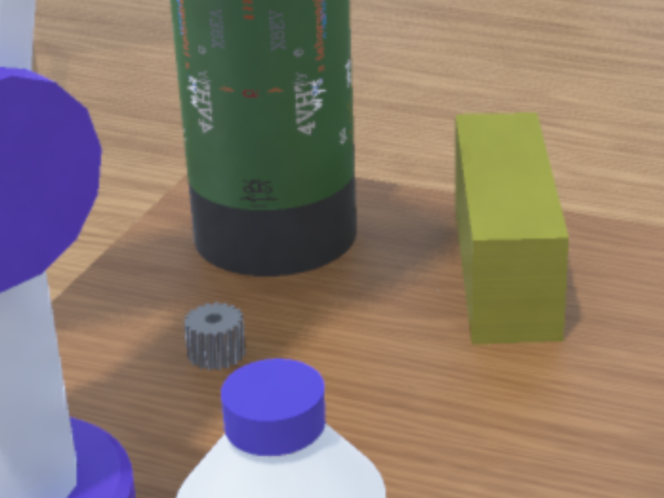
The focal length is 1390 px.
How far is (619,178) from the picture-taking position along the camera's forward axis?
2134 millimetres

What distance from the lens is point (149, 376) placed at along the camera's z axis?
666 mm

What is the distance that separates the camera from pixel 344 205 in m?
0.738

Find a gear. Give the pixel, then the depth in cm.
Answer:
(214, 336), 65.8 cm

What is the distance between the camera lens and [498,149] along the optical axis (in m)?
0.722

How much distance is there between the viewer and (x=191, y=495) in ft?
1.420

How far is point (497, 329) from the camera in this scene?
2.199ft

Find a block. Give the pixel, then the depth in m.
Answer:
(510, 229), 0.651 m
